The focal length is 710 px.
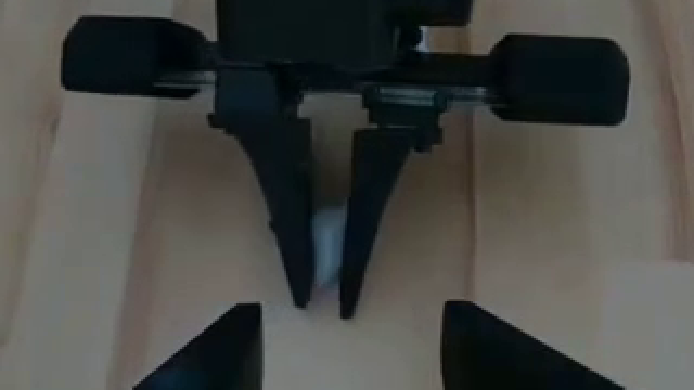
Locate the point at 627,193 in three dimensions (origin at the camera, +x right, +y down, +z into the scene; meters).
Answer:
(0.106, 0.000, 0.281)

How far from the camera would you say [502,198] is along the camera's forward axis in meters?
0.284

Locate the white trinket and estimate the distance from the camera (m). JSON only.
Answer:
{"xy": [326, 241], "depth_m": 0.273}

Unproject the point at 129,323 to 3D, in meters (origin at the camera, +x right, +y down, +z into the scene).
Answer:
(-0.087, 0.051, 0.272)

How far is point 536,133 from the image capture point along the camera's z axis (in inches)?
11.57

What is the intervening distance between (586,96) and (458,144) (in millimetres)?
73

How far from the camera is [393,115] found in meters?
0.246

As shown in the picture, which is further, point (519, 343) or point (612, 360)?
point (612, 360)

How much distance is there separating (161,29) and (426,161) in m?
0.117

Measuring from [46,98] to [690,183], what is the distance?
0.276 meters

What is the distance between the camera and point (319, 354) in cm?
26.3

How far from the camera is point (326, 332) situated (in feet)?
0.873

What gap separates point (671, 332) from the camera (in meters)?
0.259

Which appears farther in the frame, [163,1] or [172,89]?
[163,1]

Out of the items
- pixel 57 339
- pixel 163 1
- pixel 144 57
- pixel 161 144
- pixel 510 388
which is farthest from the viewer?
pixel 163 1

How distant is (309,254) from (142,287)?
7.1 centimetres

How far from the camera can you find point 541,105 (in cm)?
23.0

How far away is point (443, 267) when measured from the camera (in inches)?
10.78
